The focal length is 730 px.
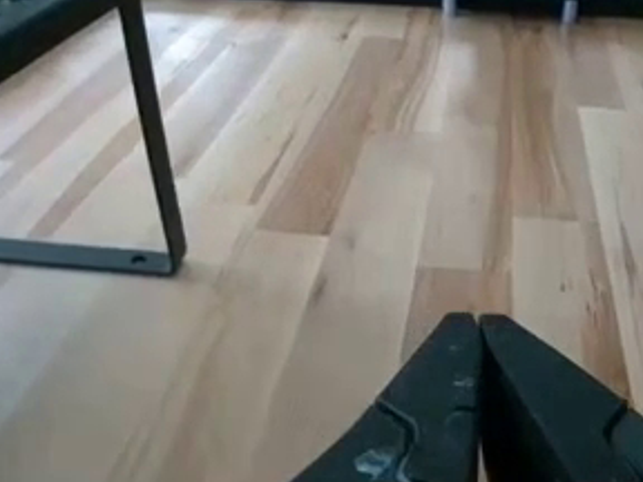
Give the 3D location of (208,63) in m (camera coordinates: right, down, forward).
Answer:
(-0.082, -0.132, 0.553)

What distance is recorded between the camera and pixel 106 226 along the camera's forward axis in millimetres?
373

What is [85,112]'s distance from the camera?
1.596 ft

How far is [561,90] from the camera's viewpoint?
0.494 meters

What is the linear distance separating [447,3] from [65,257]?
42.6cm

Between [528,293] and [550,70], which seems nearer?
[528,293]

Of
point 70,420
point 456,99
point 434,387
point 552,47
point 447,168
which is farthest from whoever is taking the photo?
point 552,47

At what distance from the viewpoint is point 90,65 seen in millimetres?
553

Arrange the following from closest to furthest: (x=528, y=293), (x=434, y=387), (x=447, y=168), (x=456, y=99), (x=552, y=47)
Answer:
(x=434, y=387), (x=528, y=293), (x=447, y=168), (x=456, y=99), (x=552, y=47)

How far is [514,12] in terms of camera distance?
637mm

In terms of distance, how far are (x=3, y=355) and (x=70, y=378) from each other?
0.033 meters

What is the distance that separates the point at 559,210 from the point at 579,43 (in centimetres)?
26.8

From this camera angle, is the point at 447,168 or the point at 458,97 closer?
the point at 447,168

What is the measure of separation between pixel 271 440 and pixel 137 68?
0.146m

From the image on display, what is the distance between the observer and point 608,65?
527 millimetres

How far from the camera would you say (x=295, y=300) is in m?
0.317

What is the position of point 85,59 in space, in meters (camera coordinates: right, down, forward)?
(-0.173, -0.136, 0.566)

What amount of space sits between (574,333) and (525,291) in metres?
0.032

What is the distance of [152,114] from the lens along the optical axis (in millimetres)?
295

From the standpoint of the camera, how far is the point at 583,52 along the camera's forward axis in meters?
0.551

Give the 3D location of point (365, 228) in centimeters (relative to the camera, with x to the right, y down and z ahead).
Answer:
(2.3, -0.6, 35.9)

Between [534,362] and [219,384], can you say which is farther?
[219,384]

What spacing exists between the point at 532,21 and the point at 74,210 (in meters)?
0.424
